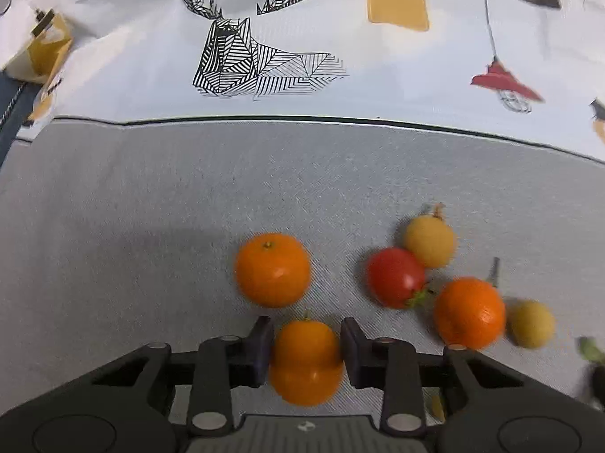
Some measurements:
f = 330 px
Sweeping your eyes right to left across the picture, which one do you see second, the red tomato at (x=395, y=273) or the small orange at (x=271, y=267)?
the small orange
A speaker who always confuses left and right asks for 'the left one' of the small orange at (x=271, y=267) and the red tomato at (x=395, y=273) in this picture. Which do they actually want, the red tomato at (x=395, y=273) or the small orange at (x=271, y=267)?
the red tomato
